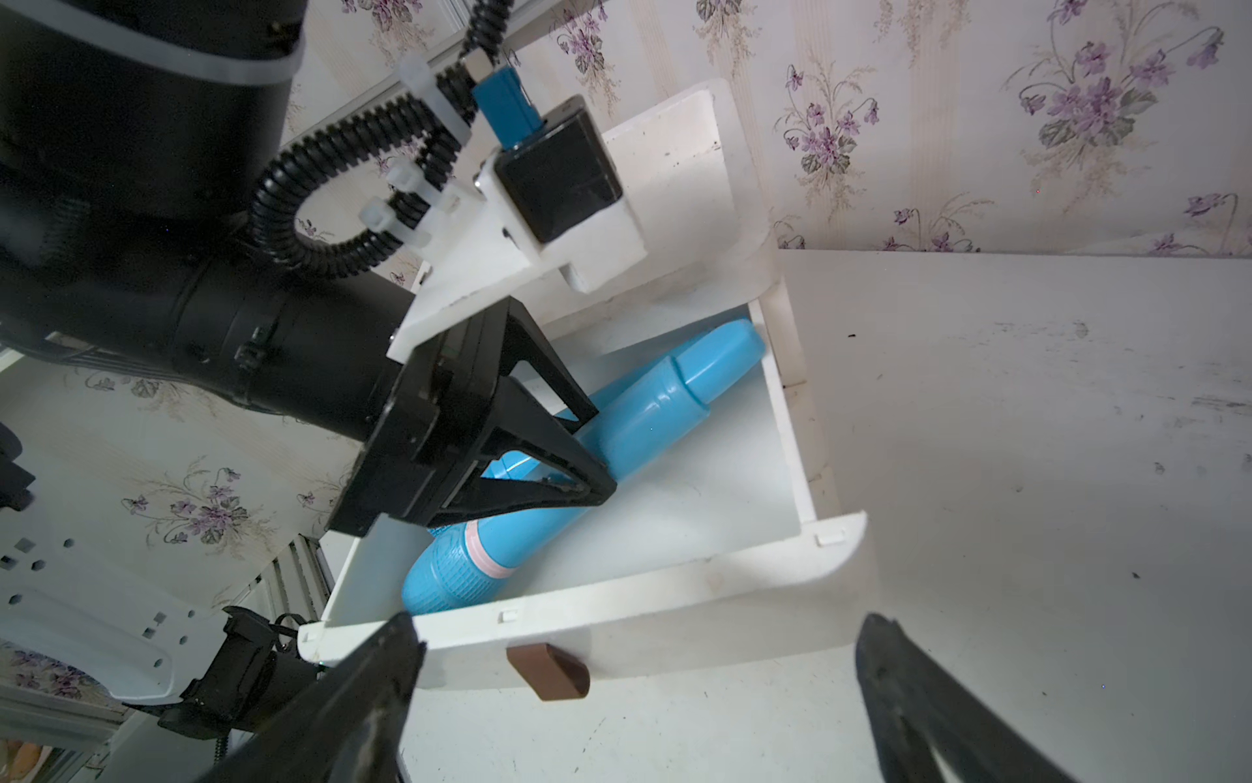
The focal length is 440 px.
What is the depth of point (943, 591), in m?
0.301
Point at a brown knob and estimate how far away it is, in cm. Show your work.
Pixel: (547, 671)
Opposite edges: (518, 675), (587, 667)
Span in pixels = sqrt((587 - 518)^2 + (675 - 667)^2) = 69 px
Physical span ≈ 2.9 cm
Depth = focal length * physical span / span in pixels = 440 * 2.9 / 69 = 18.5 cm
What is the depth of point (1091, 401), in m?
0.338
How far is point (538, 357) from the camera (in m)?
0.196
